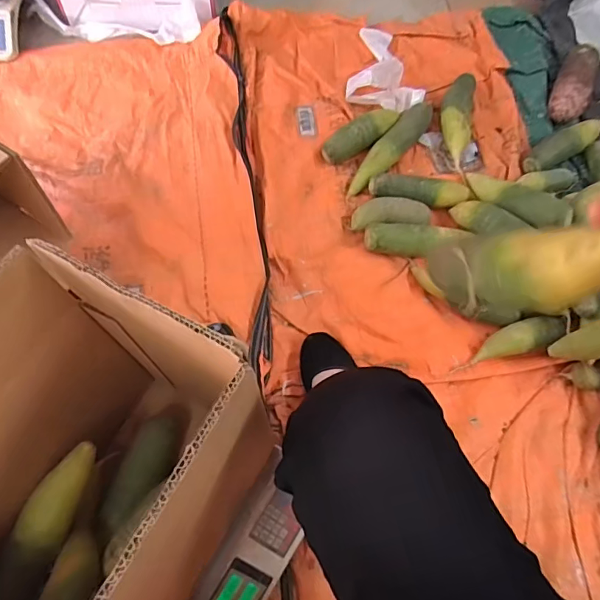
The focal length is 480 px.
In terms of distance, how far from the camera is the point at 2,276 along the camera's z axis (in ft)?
1.055

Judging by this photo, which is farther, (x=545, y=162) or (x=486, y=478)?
(x=545, y=162)

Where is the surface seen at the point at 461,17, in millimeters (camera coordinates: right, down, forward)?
(409, -719, 1212)

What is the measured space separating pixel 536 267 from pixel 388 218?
2.057ft

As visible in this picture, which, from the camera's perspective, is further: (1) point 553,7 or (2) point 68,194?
(1) point 553,7

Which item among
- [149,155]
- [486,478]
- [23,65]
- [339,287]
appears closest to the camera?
[486,478]

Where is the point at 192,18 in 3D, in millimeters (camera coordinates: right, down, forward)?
(-240, -632, 1068)

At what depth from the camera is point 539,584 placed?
0.343 metres

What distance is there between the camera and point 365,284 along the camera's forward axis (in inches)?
32.94

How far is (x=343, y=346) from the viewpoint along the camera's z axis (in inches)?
31.65

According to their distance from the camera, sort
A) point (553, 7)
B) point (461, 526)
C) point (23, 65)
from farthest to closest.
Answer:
point (553, 7) > point (23, 65) > point (461, 526)

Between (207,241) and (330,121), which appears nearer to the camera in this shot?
(207,241)

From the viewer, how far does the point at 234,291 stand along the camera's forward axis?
0.820 meters

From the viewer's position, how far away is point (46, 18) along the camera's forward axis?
1091 millimetres

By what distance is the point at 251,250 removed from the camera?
2.794ft

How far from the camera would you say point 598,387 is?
788 mm

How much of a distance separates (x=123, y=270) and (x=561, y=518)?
0.805 metres

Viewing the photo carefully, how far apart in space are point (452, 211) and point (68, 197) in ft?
2.389

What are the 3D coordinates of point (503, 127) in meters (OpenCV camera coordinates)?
(0.445, -0.377, 1.040)

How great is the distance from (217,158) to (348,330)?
0.425 m

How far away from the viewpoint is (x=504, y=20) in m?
1.185

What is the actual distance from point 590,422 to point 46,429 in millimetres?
791

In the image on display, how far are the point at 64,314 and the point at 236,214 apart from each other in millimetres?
509
